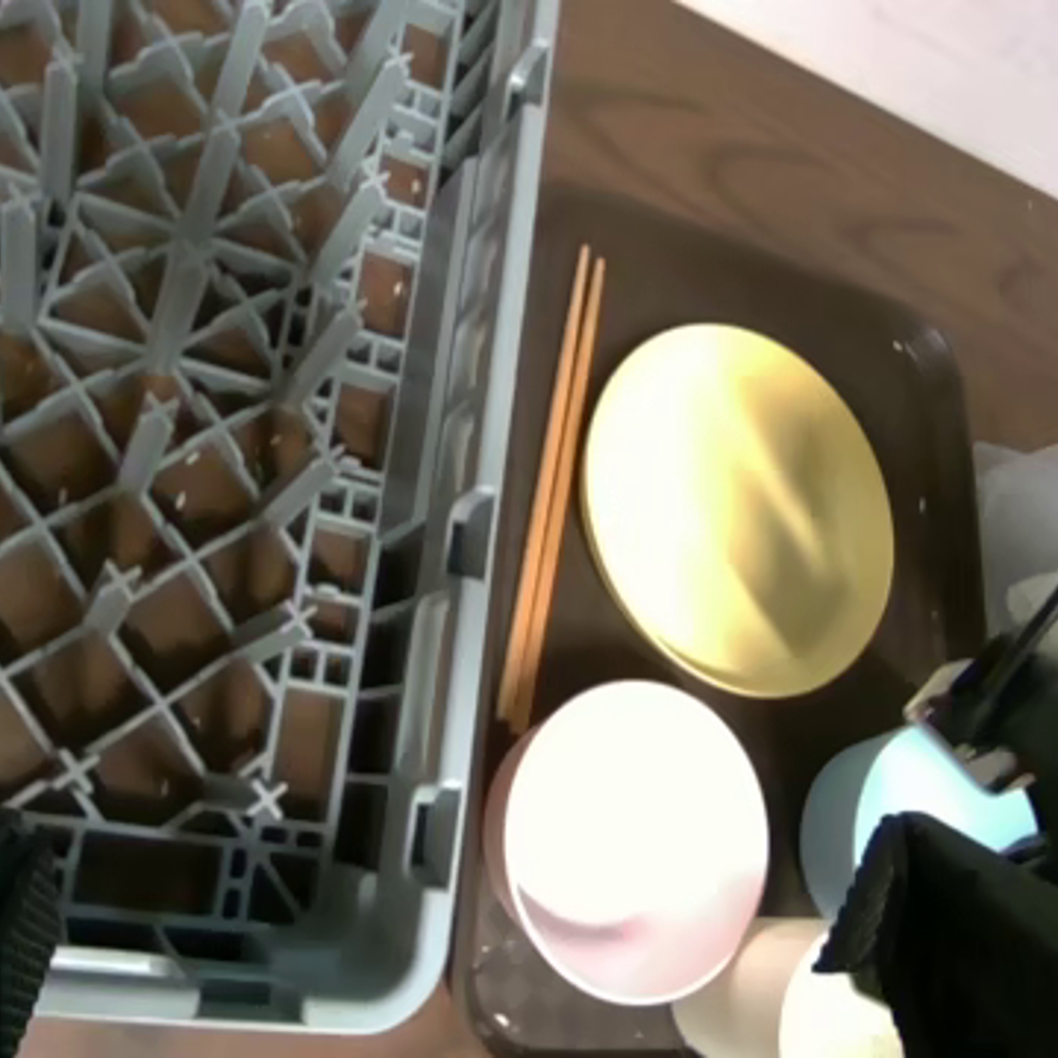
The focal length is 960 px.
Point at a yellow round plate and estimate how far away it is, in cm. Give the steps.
Location: (739, 512)
Edges: (737, 330), (737, 692)
Apparent size = 692 - 330 = 362 px
Actual size: about 18.2 cm
Distance = focal length * actual size / apparent size = 960 * 18.2 / 362 = 48.3 cm
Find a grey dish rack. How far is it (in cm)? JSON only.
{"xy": [13, 292], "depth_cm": 32.7}
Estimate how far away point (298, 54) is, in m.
0.43
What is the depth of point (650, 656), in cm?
44.1
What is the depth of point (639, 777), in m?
0.42
